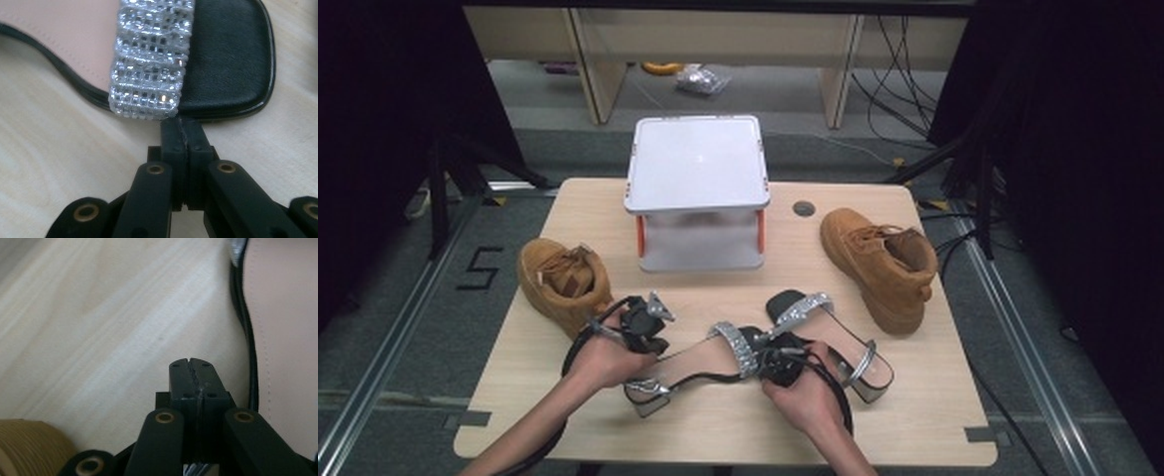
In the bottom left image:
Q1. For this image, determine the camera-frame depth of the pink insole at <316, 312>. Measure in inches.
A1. 5 inches.

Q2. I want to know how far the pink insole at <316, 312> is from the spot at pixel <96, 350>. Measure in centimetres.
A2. 13 centimetres.

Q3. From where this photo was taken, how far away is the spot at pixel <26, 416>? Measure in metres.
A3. 0.14 metres.

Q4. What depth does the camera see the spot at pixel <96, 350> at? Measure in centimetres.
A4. 14 centimetres.

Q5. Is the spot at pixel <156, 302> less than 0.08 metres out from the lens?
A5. No.

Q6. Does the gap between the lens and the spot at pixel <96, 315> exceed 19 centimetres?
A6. No.

